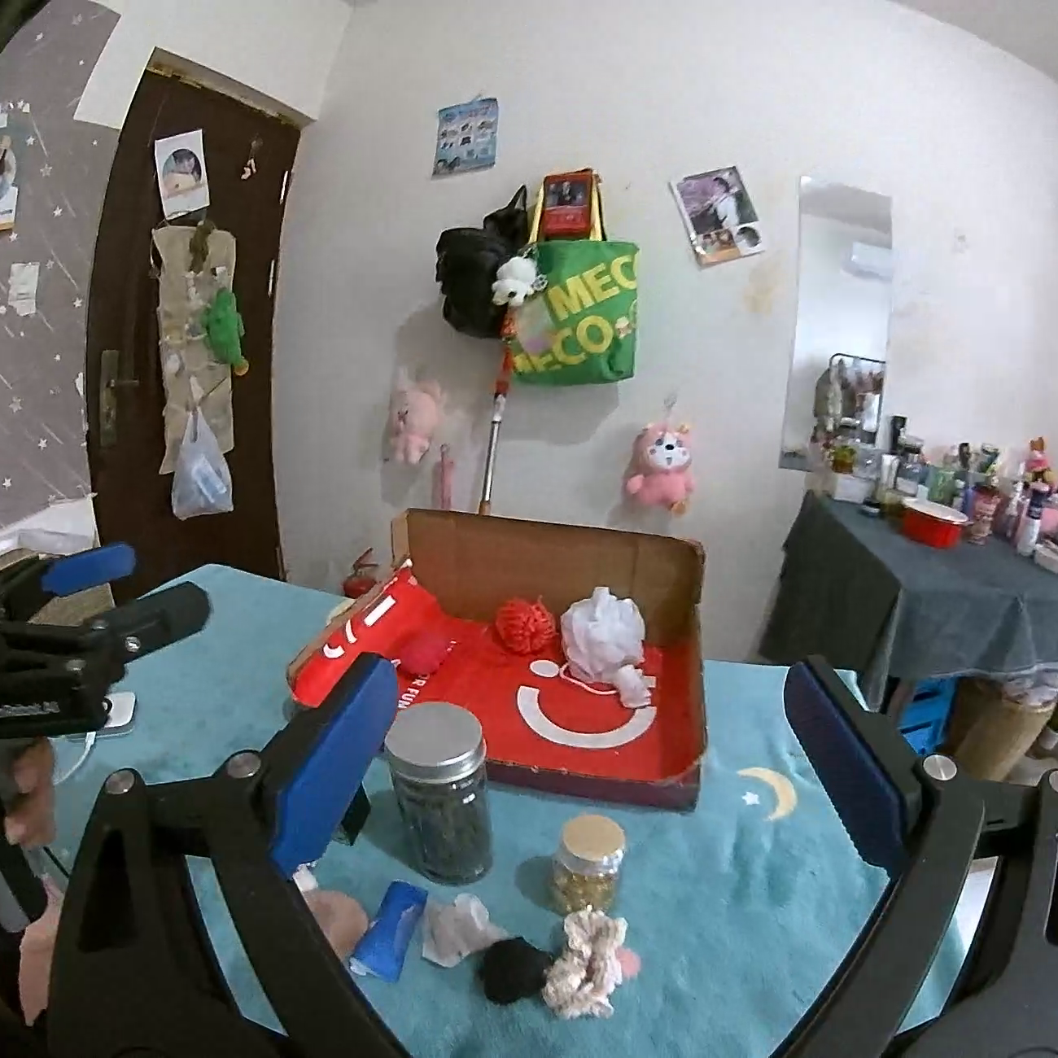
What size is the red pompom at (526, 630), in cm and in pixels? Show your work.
Physical size ≈ 6.4 cm
Endpoints: (518, 598), (532, 653)
Size in the image = √((532 − 518)² + (653 − 598)²) = 57 px
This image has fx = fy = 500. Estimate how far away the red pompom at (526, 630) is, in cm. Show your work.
Depth = focal length × physical size ÷ size in the image = 500 × 6.4 ÷ 57 = 56.1 cm
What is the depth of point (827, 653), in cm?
100.7
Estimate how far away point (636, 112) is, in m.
1.132
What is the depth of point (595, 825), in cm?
25.1
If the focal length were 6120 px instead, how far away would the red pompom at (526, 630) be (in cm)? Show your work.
Depth = focal length × physical size ÷ size in the image = 6120 × 6.4 ÷ 57 = 687.2 cm
